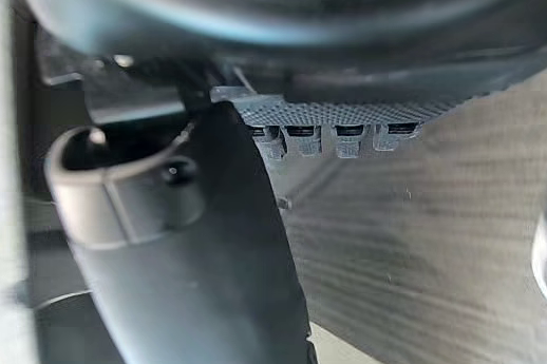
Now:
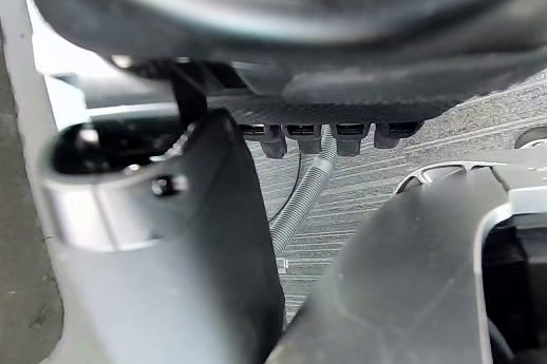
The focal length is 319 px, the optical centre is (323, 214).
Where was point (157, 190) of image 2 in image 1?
moved
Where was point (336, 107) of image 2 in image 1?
on the gripper
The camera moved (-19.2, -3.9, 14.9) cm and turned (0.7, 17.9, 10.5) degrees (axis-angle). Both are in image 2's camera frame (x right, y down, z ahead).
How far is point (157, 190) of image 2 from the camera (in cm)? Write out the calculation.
In image 1: it moved, so can't triangulate
Depth by eye ≈ 4.8 cm
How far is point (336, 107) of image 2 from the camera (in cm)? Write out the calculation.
In image 1: it moves with the camera, so can't triangulate
Depth by eye ≈ 8.0 cm
